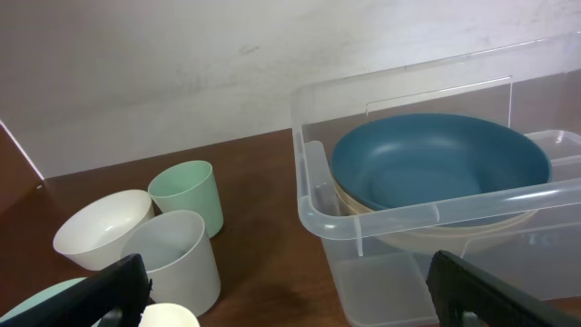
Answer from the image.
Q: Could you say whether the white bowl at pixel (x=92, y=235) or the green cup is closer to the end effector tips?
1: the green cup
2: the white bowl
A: 1: the green cup
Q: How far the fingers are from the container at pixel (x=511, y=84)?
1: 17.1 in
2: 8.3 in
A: 1: 17.1 in
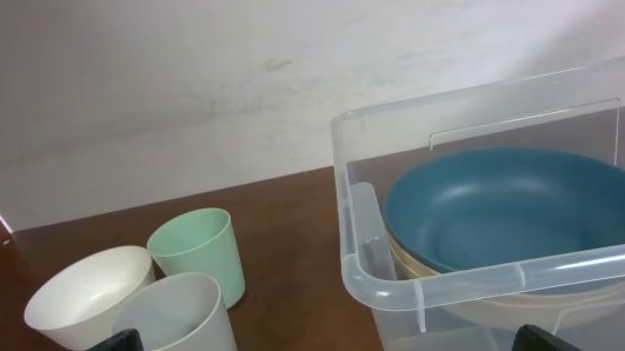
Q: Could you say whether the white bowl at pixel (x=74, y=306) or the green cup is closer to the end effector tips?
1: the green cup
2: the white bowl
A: 1: the green cup
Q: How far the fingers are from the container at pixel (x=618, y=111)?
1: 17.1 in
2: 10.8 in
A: 1: 17.1 in
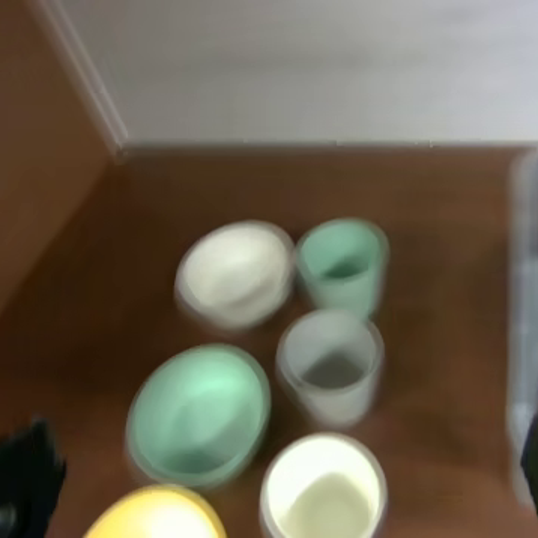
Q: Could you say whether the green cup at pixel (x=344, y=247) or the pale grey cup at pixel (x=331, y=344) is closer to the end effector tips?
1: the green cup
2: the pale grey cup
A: 2: the pale grey cup
